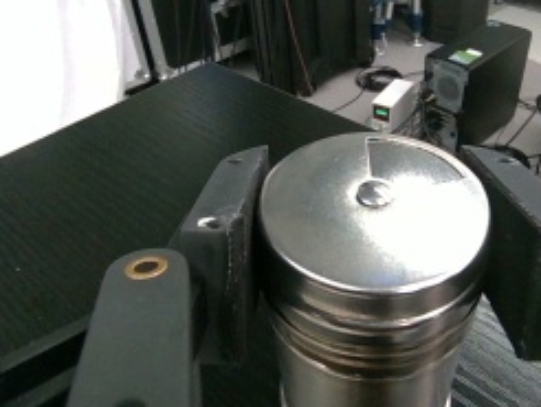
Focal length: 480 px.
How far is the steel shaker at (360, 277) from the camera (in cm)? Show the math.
Real span ≈ 3.4 cm
Edges: (262, 277), (480, 277)
Span in pixels = 480 − 262 = 218 px
Depth = focal length × real span ÷ span in pixels = 480 × 3.4 ÷ 218 = 7.5 cm
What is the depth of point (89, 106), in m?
1.661
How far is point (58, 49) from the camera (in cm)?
153.1
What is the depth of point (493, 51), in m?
1.533
